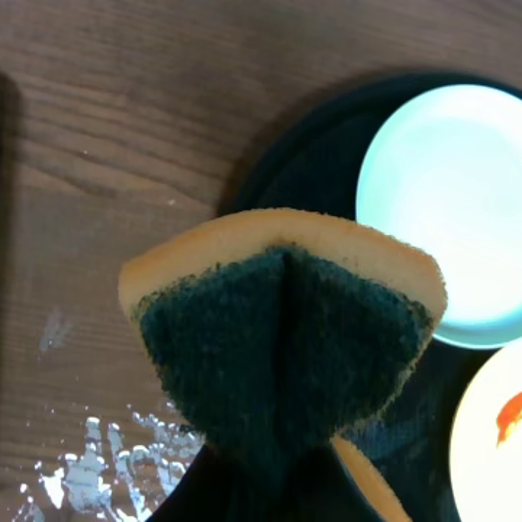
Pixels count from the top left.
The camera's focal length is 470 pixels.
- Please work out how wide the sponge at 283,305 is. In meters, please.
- 0.039 m
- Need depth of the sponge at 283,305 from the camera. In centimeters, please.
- 6.9 cm
